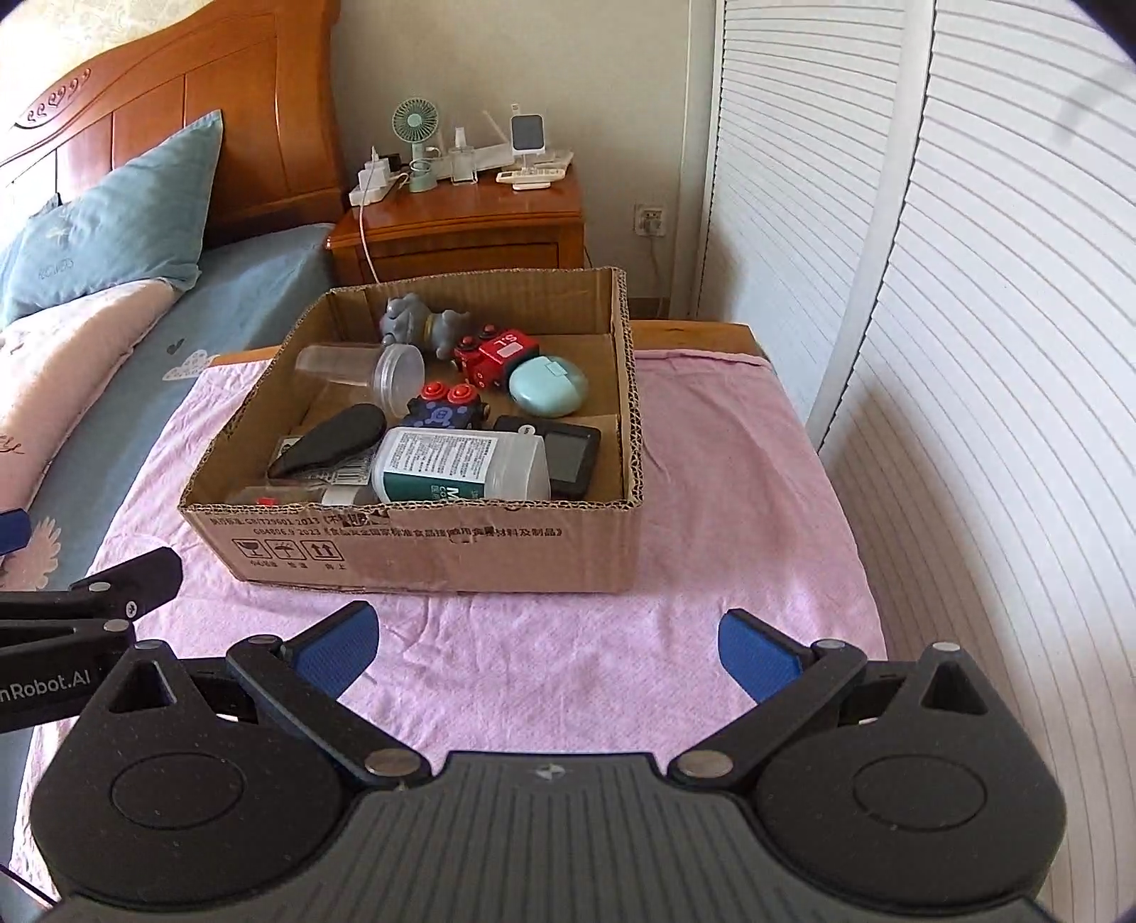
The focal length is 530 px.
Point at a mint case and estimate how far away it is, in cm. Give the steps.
Location: (545, 388)
Edges: (508, 387), (588, 387)
Apparent size = 588 - 508 = 80 px
Actual size ~ 5.5 cm
Depth = focal length * actual size / apparent size = 530 * 5.5 / 80 = 36.4 cm
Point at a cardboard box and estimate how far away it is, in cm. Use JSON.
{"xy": [440, 550], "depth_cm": 25.5}
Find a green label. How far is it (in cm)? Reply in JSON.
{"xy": [463, 473], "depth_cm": 25.1}
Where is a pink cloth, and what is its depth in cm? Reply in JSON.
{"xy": [711, 498], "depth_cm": 33.0}
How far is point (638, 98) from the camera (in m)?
0.98
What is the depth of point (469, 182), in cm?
98.7
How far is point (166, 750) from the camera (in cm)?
4.8
